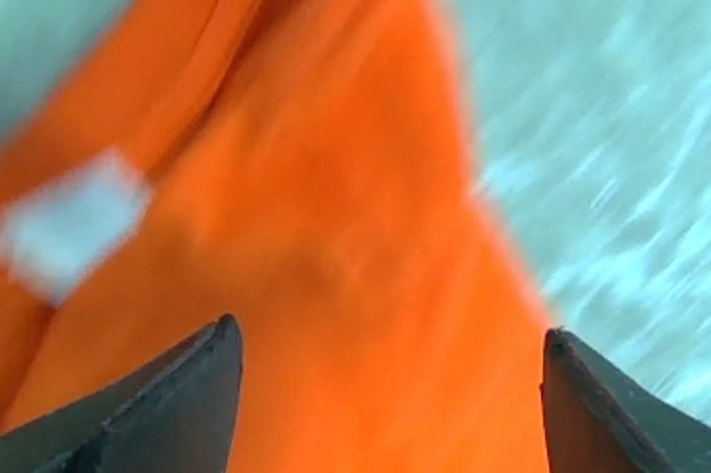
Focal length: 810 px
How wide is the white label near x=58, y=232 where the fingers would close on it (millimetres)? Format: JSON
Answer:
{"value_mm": 22}
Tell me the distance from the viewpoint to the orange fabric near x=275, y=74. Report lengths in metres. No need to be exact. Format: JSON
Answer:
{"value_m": 0.21}
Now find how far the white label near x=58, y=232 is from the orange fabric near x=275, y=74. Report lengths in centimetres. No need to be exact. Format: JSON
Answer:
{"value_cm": 7}
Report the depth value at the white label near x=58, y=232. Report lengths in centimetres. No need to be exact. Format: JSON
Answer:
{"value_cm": 18}
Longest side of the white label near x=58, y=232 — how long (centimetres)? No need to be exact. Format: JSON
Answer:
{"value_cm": 4}
